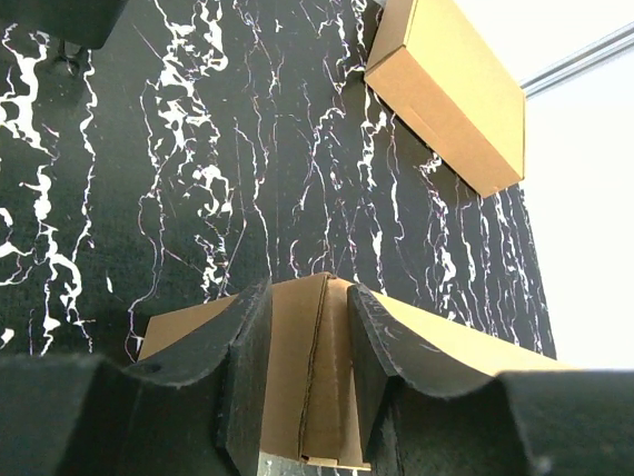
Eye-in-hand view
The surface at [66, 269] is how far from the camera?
26.0 centimetres.

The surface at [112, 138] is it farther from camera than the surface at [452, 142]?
No.

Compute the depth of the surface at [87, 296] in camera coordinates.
26.4 centimetres.

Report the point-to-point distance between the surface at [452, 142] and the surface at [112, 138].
41.0 centimetres.

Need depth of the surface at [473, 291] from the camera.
54.7 centimetres.

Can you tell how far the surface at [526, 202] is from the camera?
72.7 centimetres.

